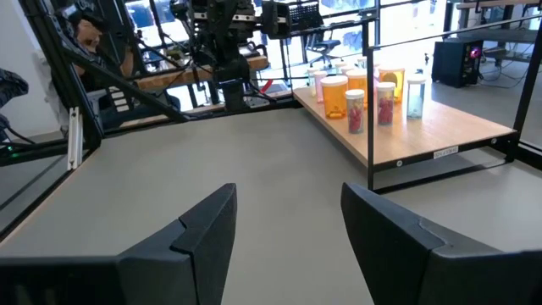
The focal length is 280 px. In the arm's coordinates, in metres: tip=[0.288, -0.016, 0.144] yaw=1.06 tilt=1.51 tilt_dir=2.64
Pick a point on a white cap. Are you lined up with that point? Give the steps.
White cap: pixel (332, 80)
Where the gripper would land if lowered straight down: below the picture
Offset right in the picture ≈ 0.099 m
Offset up in the picture ≈ 0.395 m
Picture right, in the arm's axes = (cos(yaw), sin(yaw)) = (cos(1.06), sin(1.06)) = (0.489, 0.872)
Picture up, in the arm's axes = (-sin(yaw), cos(yaw)) = (-0.872, 0.489)
Move = offset right × picture right + offset up × picture up = 0.099 × (0.489, 0.872) + 0.395 × (-0.872, 0.489) = (-0.296, 0.279) m
New position = tip + move = (0.288, -0.016) + (-0.296, 0.279) = (-0.008, 0.263) m
Length of the move = √((-0.296)² + 0.279²) = 0.407 m
Lined up (within 0.02 m)? 0.407 ≥ 0.02, so no
